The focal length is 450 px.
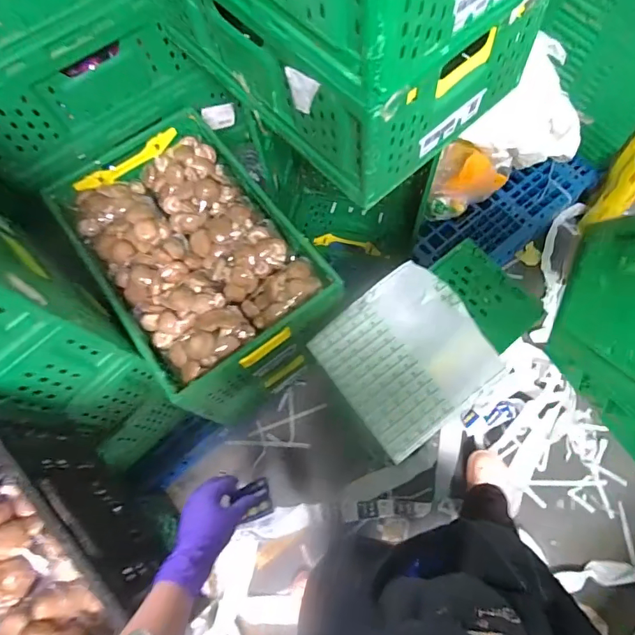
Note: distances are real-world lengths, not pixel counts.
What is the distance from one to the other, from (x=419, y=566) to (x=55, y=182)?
1048 millimetres

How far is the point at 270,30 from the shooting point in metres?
0.589

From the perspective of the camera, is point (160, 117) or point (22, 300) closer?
point (22, 300)

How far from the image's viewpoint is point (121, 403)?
0.943 m

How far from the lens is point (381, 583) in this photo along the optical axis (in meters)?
0.529

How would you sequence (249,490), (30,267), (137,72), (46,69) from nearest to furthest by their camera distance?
1. (249,490)
2. (30,267)
3. (46,69)
4. (137,72)

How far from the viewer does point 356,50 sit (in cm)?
47.9

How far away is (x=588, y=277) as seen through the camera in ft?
1.843

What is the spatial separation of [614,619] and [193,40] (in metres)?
1.524

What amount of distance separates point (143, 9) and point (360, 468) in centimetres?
113.5

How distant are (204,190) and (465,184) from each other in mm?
700

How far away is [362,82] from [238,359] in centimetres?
56.5

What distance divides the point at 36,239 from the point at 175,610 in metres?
0.947

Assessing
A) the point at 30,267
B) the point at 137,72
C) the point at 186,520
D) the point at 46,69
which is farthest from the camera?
the point at 137,72

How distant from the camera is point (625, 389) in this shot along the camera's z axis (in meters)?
0.375

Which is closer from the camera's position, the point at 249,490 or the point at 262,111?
the point at 249,490

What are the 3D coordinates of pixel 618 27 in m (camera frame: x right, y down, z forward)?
(0.734, -0.705, 1.027)

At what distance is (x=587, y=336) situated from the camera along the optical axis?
51.0 cm

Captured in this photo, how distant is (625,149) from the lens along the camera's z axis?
118.5 cm

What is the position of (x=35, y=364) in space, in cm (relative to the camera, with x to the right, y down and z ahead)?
(-40.9, 6.9, 69.1)

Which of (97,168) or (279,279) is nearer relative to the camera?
(279,279)

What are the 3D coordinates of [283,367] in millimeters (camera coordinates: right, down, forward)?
(-72, 115, 1042)

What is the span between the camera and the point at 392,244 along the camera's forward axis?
1.259 m
